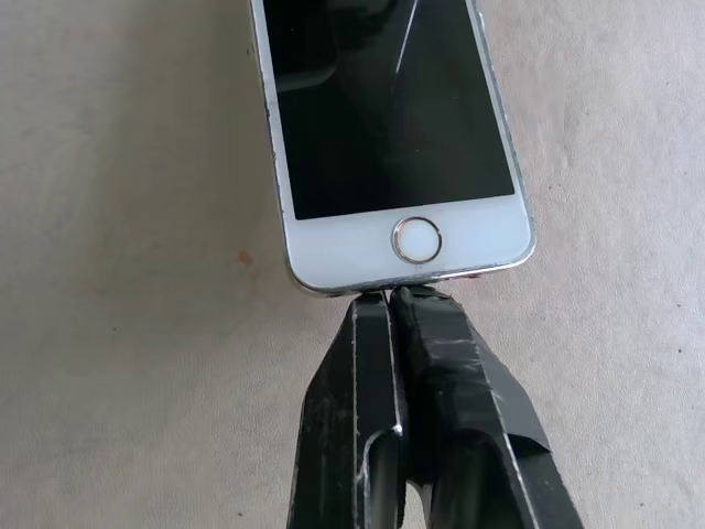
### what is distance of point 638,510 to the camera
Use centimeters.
~11.3cm

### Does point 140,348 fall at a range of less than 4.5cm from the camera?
no

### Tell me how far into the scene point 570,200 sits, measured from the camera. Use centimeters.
~12.3cm

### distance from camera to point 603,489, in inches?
~4.4in

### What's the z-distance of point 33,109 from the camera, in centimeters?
~10.6cm

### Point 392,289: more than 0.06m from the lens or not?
yes

